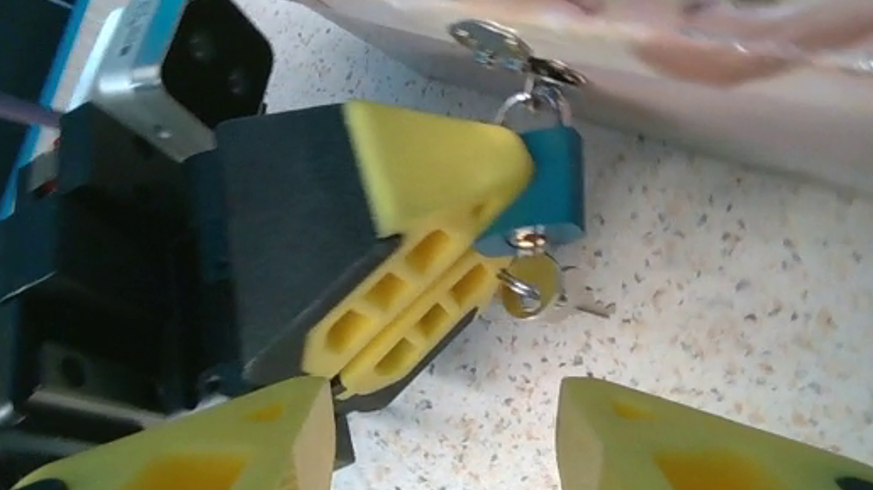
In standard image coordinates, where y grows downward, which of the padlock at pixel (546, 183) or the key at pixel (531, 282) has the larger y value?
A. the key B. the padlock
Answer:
A
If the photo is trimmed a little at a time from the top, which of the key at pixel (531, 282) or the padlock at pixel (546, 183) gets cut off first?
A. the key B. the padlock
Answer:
B
